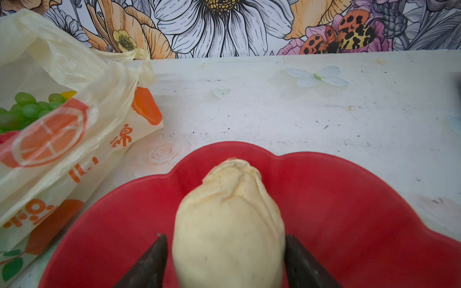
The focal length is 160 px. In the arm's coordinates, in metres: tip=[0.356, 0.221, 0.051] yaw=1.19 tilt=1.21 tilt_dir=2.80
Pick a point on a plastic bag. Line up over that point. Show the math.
Plastic bag: pixel (58, 158)
Spot straight below the gripper: (224, 245)
Error right in the picture ≈ -0.113 m
Error up in the picture ≈ 0.048 m
Picture right, in the arm's axes = (cos(yaw), sin(yaw)) = (cos(1.19), sin(1.19)) = (0.372, 0.928)
Picture up, in the arm's axes = (-sin(yaw), cos(yaw)) = (-0.928, 0.372)
Move = error right × picture right + error up × picture up = -0.113 × (0.372, 0.928) + 0.048 × (-0.928, 0.372) = (-0.087, -0.087) m
Target = tip + move = (0.356, 0.221) + (-0.087, -0.087) = (0.269, 0.134) m
Distance to move = √((-0.087)² + (-0.087)²) = 0.123 m
Lined up before moving (within 0.02 m)? 0.123 ≥ 0.02, so no
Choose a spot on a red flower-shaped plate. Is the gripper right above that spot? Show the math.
Red flower-shaped plate: pixel (359, 228)
Spot straight below the gripper: (224, 245)
Error right in the picture ≈ 0.090 m
Error up in the picture ≈ 0.011 m
Picture right, in the arm's axes = (cos(yaw), sin(yaw)) = (cos(1.19), sin(1.19)) = (0.372, 0.928)
Picture up, in the arm's axes = (-sin(yaw), cos(yaw)) = (-0.928, 0.372)
Move = error right × picture right + error up × picture up = 0.090 × (0.372, 0.928) + 0.011 × (-0.928, 0.372) = (0.023, 0.088) m
Target = tip + move = (0.356, 0.221) + (0.023, 0.088) = (0.379, 0.309) m
Distance to move = √(0.023² + 0.088²) = 0.091 m
Lined up (within 0.02 m)? 0.091 ≥ 0.02, so no
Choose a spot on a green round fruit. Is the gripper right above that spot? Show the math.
Green round fruit: pixel (55, 97)
Spot straight below the gripper: (224, 245)
Error right in the picture ≈ -0.250 m
Error up in the picture ≈ 0.195 m
Picture right, in the arm's axes = (cos(yaw), sin(yaw)) = (cos(1.19), sin(1.19)) = (0.372, 0.928)
Picture up, in the arm's axes = (-sin(yaw), cos(yaw)) = (-0.928, 0.372)
Move = error right × picture right + error up × picture up = -0.250 × (0.372, 0.928) + 0.195 × (-0.928, 0.372) = (-0.274, -0.159) m
Target = tip + move = (0.356, 0.221) + (-0.274, -0.159) = (0.082, 0.062) m
Distance to move = √((-0.274)² + (-0.159)²) = 0.317 m
Lined up (within 0.02 m)? 0.317 ≥ 0.02, so no
